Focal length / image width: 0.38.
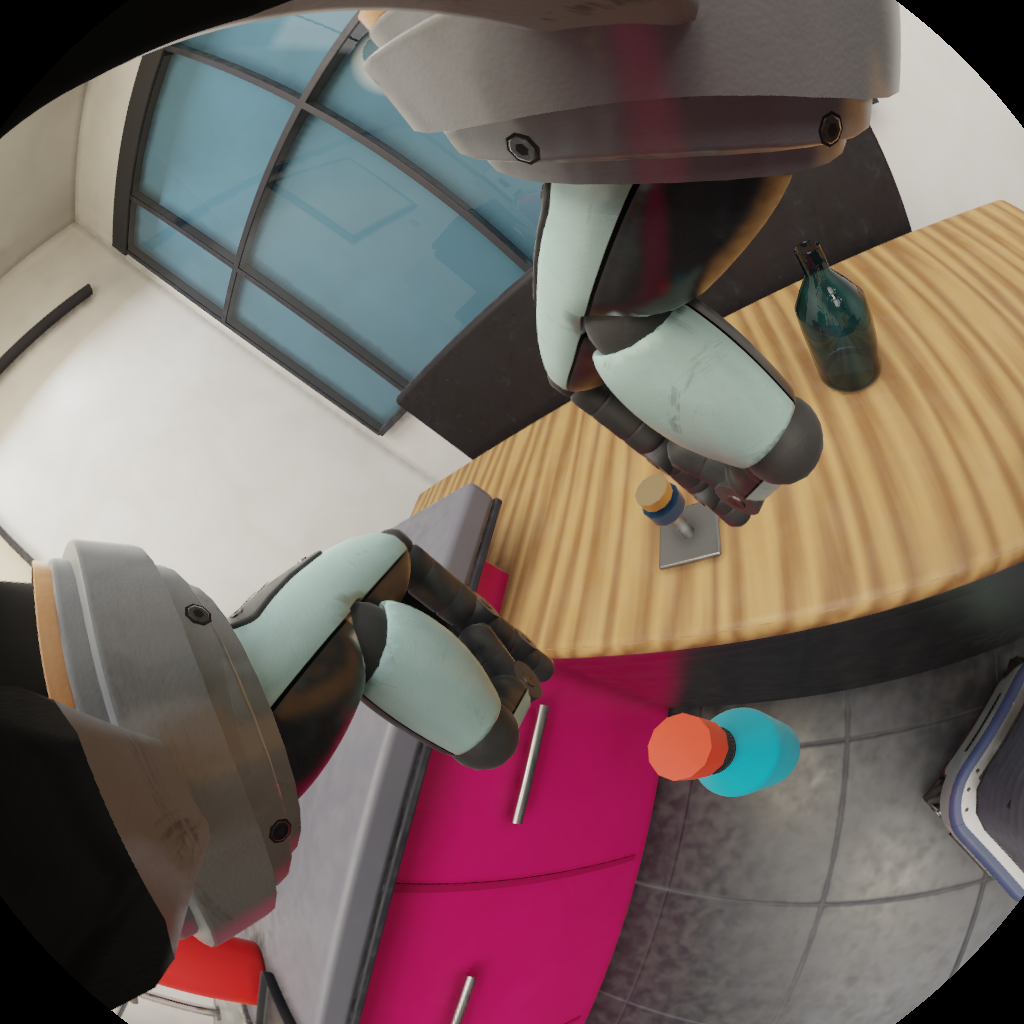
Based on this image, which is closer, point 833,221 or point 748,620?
point 748,620

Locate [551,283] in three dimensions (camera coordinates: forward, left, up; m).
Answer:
(0.058, -0.007, 0.039)

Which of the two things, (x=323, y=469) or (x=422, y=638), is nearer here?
(x=422, y=638)

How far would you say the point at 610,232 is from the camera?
3.9cm

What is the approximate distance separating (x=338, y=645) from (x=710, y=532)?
47.8 cm

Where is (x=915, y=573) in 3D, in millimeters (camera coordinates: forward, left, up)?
(223, -391, -60)

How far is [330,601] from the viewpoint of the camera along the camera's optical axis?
0.068 m

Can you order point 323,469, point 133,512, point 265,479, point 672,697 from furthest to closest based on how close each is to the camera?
point 323,469, point 265,479, point 133,512, point 672,697

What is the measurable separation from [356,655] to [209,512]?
5.591ft

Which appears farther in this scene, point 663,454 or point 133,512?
point 133,512

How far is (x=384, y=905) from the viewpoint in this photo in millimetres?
308

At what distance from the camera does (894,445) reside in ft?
0.942

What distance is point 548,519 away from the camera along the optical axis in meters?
0.745

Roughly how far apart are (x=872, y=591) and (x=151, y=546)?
6.352 ft

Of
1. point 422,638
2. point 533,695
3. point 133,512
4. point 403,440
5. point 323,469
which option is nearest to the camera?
point 422,638

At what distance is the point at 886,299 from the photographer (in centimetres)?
33.9

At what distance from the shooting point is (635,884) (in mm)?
709

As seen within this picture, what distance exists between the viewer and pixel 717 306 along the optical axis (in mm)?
667

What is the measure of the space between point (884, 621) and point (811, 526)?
202 millimetres

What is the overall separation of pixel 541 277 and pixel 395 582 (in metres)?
0.077

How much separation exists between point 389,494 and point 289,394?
736mm

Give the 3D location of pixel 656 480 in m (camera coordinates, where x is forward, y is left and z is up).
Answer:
(0.427, -0.168, 0.037)

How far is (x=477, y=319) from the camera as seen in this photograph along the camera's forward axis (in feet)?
2.803
